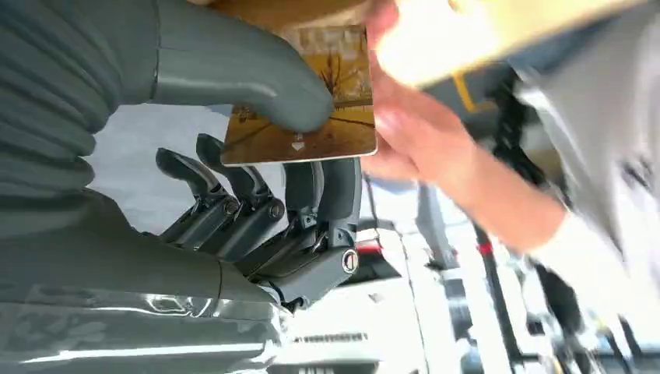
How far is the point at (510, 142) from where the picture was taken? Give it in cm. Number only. 189.1
